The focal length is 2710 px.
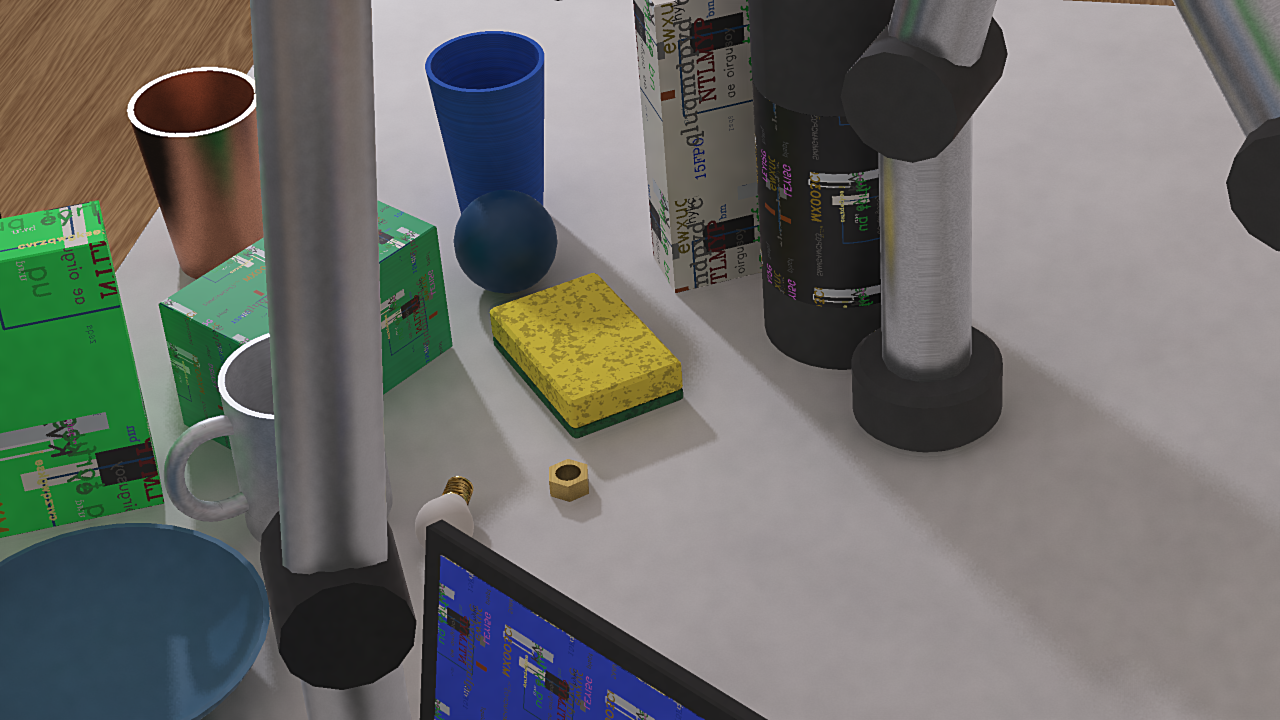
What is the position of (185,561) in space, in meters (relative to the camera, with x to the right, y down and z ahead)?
(-0.218, 0.097, 1.300)

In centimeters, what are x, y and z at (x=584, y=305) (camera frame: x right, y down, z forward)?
(-2.9, -2.9, 144.0)

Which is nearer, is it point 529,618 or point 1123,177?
point 529,618

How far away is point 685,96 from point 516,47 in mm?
145

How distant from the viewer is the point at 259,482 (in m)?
1.308

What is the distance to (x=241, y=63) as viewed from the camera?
3624 millimetres

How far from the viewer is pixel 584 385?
1.384 metres

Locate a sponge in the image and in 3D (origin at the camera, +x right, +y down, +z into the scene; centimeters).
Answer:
(586, 355), at (-2.8, -0.2, 140.4)

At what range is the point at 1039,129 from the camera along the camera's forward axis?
1.594 meters

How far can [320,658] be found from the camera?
3.531ft

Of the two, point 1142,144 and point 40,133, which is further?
point 40,133

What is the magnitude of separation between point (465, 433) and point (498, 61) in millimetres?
244

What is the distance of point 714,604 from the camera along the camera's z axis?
1279mm

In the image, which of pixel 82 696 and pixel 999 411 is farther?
pixel 999 411

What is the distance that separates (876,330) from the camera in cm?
138.6

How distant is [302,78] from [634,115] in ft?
2.334

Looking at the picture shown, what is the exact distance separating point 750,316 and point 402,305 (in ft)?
0.623

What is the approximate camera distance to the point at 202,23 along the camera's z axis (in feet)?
12.205
